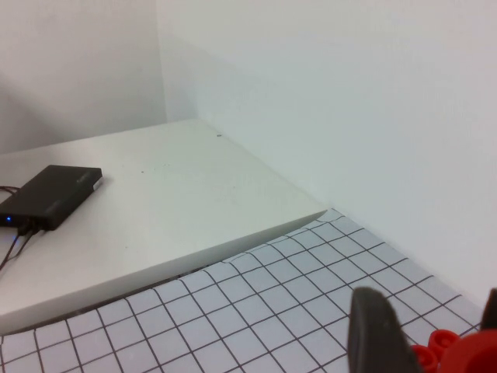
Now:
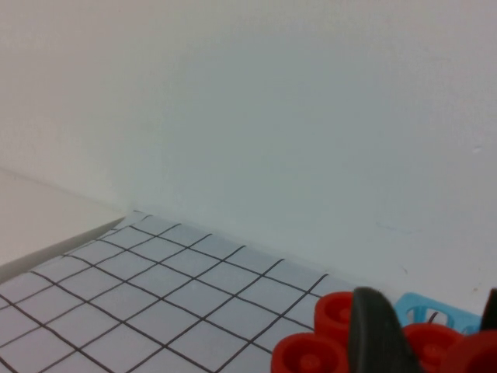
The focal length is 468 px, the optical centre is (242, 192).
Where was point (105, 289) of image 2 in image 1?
[314, 269]
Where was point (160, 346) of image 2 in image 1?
[344, 315]
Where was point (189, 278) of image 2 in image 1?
[365, 274]
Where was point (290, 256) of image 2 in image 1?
[439, 274]
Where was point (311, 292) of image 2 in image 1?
[445, 305]
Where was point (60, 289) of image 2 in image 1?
[289, 262]
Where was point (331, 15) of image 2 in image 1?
[494, 140]
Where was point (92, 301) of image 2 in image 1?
[307, 275]
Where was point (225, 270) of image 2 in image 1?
[390, 274]
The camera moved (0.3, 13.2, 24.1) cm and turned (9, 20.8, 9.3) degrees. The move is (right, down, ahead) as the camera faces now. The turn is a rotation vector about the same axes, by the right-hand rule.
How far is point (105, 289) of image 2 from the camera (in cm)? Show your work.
In image 1: (314, 269)
Lens distortion: small
Corrected for the turn = (314, 269) rotated by (-9, -20.8, -9.3) degrees = (160, 349)
Shift in y = 349 − 289 = 60 px
Pixels from centre = 349 − 192 = 157 px
Depth = (focal length × move down − pixels from centre × move ahead) ÷ shift = (468 × 13.2 − 157 × 24.1) ÷ 60 = (6177.6 − 3783.7) ÷ 60 = 2393.9 ÷ 60 = 39.9 cm
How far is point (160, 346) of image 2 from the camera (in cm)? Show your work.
In image 1: (344, 315)
Lens distortion: small
Corrected for the turn = (344, 315) rotated by (-9, -20.8, -9.3) degrees = (199, 390)
Shift in y = 390 − 346 = 44 px
Pixels from centre = 390 − 192 = 198 px
Depth = (focal length × move down − pixels from centre × move ahead) ÷ shift = (468 × 13.2 − 198 × 24.1) ÷ 44 = (6177.6 − 4771.8) ÷ 44 = 1405.8 ÷ 44 = 31.9 cm
